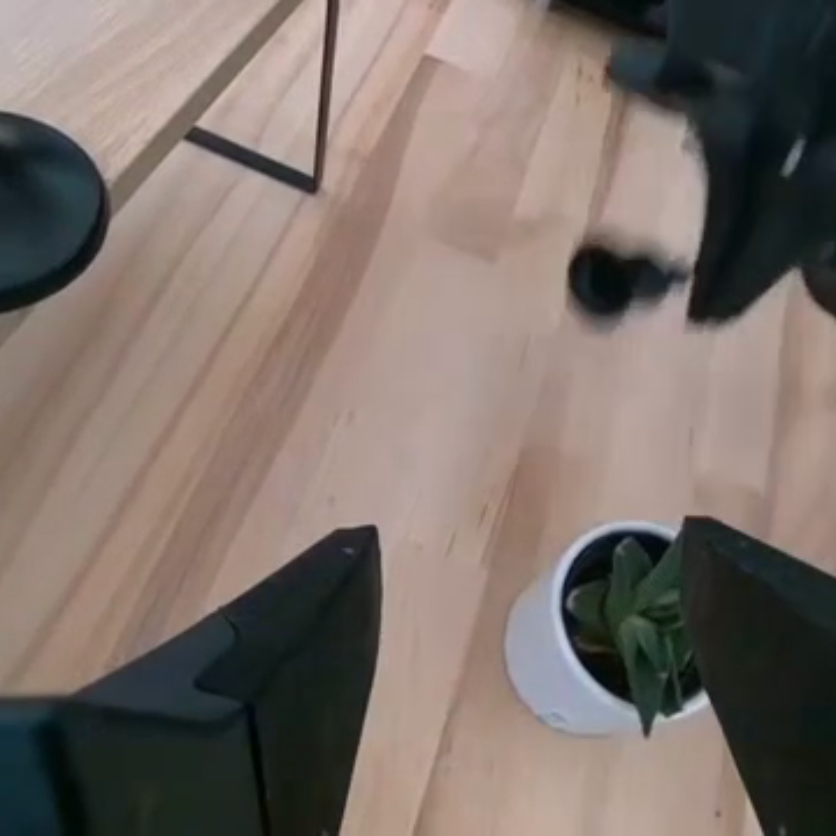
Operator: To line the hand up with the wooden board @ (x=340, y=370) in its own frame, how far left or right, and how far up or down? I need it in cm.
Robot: Left by 7.6 centimetres, down by 4.9 centimetres.
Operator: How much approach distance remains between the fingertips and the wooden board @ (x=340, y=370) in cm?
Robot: 27.1 centimetres.
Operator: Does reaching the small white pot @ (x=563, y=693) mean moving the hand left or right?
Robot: Right.
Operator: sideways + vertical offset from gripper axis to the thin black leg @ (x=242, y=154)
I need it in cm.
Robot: Left by 14.1 centimetres, up by 5.5 centimetres.
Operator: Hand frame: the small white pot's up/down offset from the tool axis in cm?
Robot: Down by 14.4 centimetres.
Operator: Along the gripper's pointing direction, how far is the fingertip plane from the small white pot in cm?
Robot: 14.4 centimetres.
